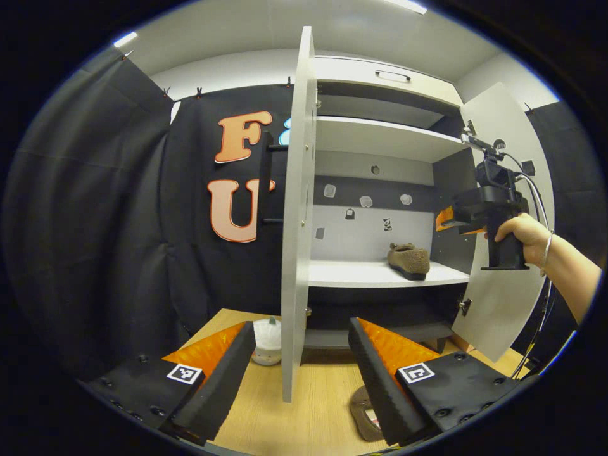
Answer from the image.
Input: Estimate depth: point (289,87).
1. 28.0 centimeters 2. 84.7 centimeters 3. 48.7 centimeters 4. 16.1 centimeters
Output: 2
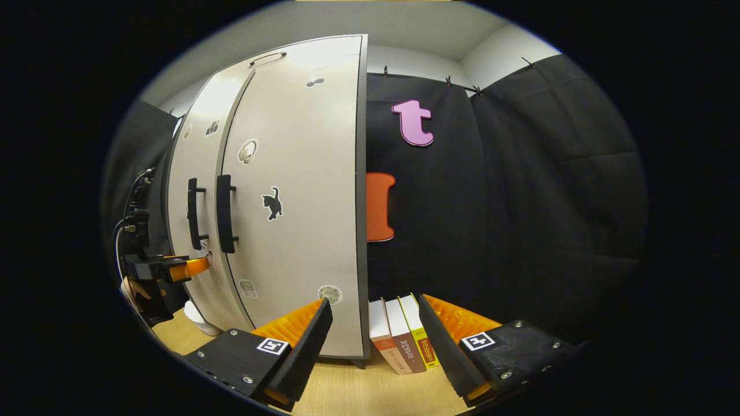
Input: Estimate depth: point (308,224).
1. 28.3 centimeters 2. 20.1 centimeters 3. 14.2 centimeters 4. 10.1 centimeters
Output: 1
